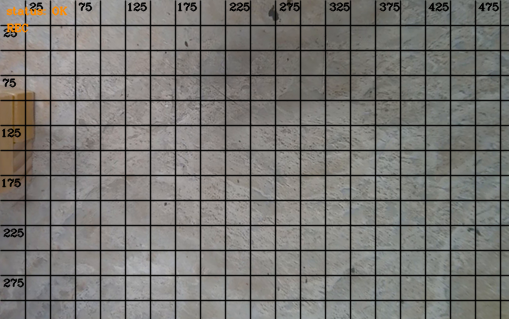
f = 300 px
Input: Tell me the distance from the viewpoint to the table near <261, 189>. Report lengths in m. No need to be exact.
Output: 0.17m.
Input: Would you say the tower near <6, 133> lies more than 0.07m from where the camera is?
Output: Yes.
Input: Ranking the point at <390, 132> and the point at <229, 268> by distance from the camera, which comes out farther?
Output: The point at <229, 268>.
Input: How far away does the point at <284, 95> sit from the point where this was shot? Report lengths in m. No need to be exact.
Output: 0.16m.
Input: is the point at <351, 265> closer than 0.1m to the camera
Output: No.
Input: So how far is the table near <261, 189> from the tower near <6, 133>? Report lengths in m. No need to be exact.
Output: 0.16m.
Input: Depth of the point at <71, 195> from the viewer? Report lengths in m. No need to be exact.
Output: 0.20m.
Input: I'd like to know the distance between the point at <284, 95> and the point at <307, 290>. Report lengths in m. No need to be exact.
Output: 0.10m.
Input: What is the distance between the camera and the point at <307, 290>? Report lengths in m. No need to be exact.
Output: 0.19m.
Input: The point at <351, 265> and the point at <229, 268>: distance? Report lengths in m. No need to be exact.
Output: 0.07m.
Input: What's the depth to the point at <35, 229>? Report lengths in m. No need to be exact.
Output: 0.21m.
